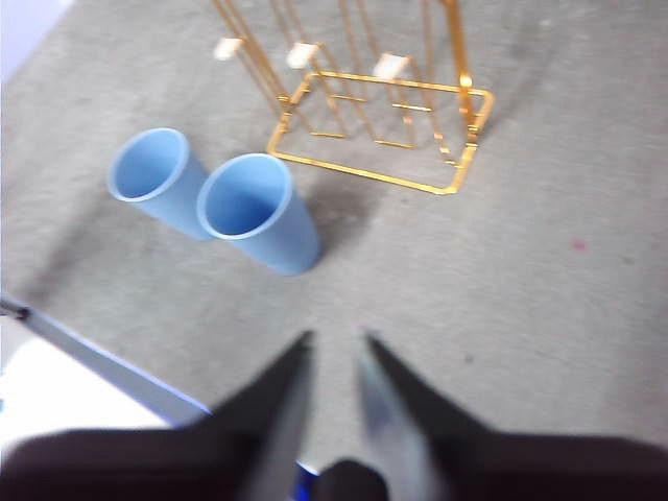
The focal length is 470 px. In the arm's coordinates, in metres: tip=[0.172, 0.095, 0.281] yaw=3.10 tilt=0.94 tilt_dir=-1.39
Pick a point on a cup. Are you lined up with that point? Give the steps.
Cup: pixel (252, 208)
Spot straight below the gripper: (445, 471)
Offset right in the picture: about -0.151 m
Offset up in the picture: about 0.222 m
Picture right, in the arm's axes = (cos(yaw), sin(yaw)) = (cos(3.10), sin(3.10)) = (-0.999, 0.042)
Picture up, in the arm's axes = (-sin(yaw), cos(yaw)) = (-0.042, -0.999)
Move = offset right * picture right + offset up * picture up = -0.151 * (-0.999, 0.042) + 0.222 * (-0.042, -0.999) = (0.142, -0.228) m
Goal = tip + move = (0.172, 0.095) + (0.142, -0.228) = (0.314, -0.133) m
Length of the move = sqrt(0.142^2 + (-0.228)^2) = 0.269 m
Lined up (within 0.02 m)? 0.269 >= 0.02, so no
